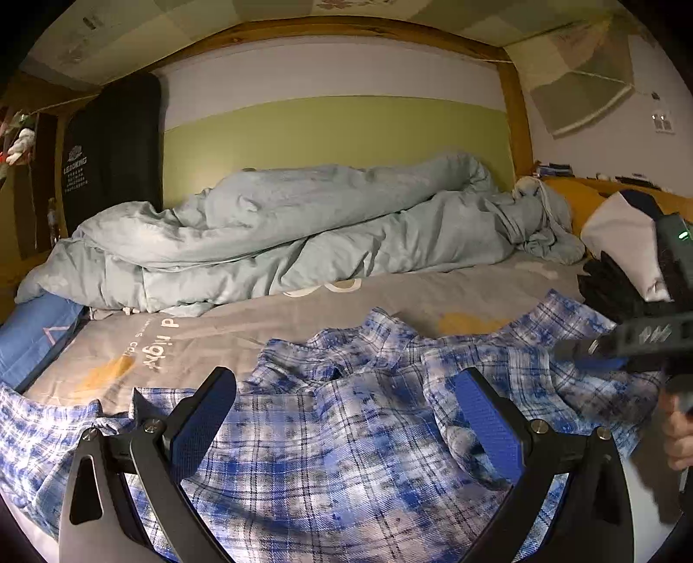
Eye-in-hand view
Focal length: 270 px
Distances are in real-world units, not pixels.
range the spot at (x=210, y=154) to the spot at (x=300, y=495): 963 mm.
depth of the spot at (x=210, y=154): 742 mm.
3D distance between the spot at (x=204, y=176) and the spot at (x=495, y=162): 1188 mm.
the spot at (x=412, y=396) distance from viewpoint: 222 mm.
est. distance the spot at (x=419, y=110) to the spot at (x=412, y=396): 1024 mm.
